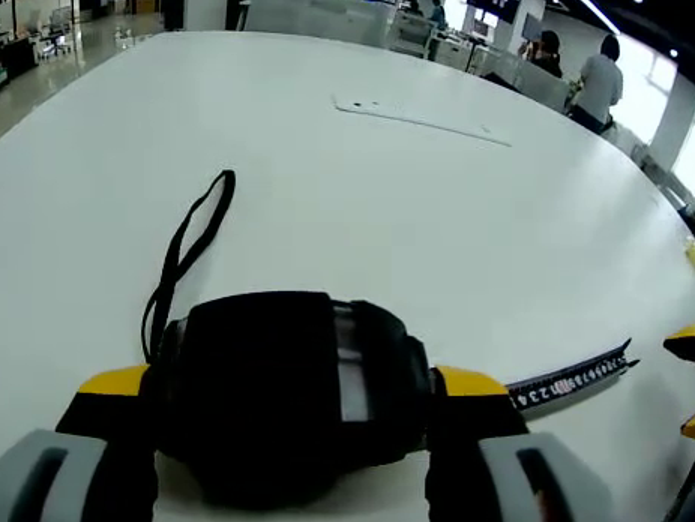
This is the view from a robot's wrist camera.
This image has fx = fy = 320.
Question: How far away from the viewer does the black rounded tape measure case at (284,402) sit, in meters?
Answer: about 0.061 m

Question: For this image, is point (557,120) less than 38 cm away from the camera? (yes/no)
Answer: no

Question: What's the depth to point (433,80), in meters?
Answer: about 0.637 m

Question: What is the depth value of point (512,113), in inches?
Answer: about 25.2 in

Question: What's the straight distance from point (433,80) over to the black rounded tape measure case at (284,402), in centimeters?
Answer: about 76.2 cm

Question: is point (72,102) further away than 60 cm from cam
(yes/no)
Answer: no

